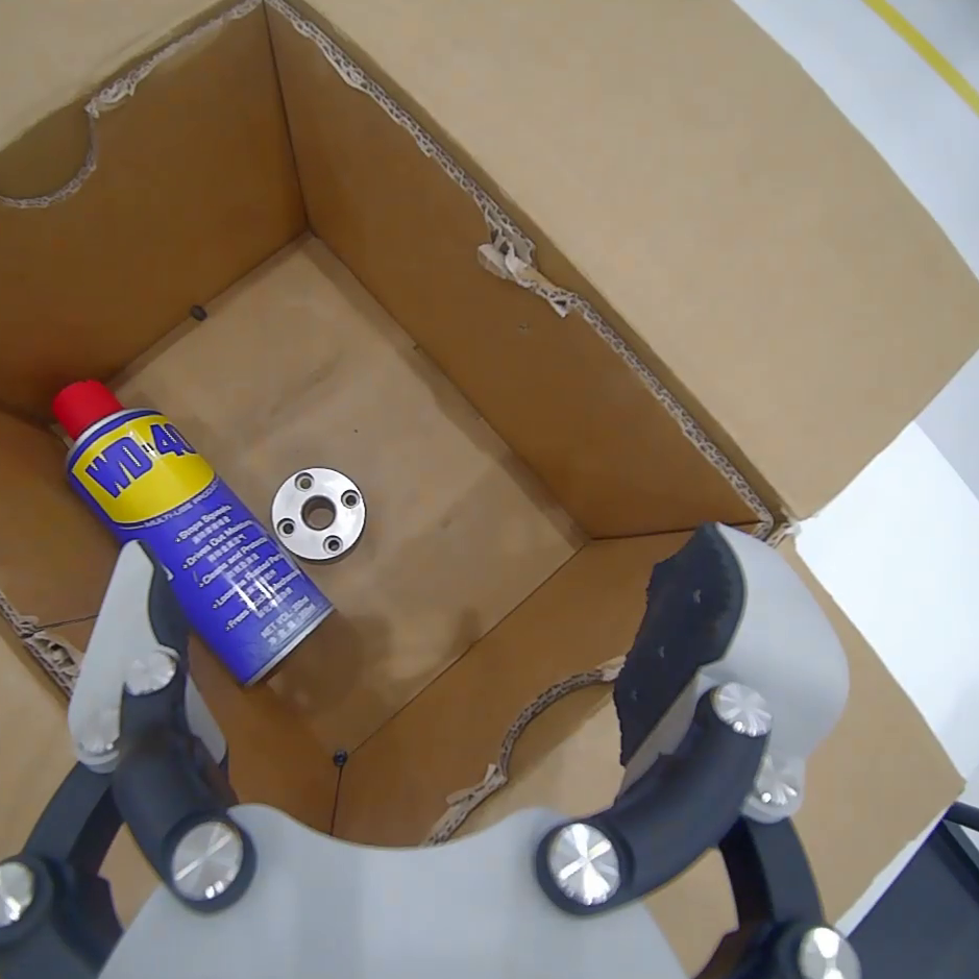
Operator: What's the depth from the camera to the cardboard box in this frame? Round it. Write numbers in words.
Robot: eighteen centimetres
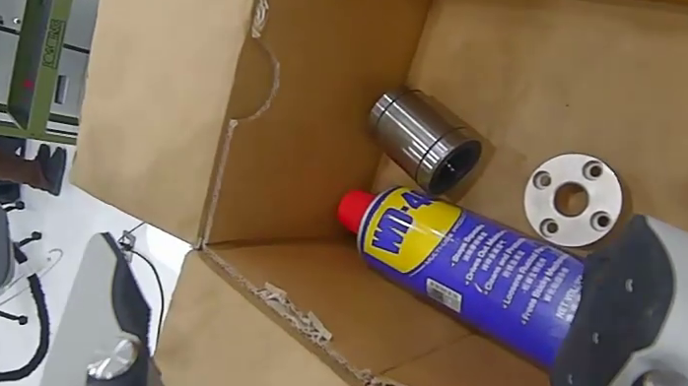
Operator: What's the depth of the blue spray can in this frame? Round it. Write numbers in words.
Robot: twenty-six centimetres
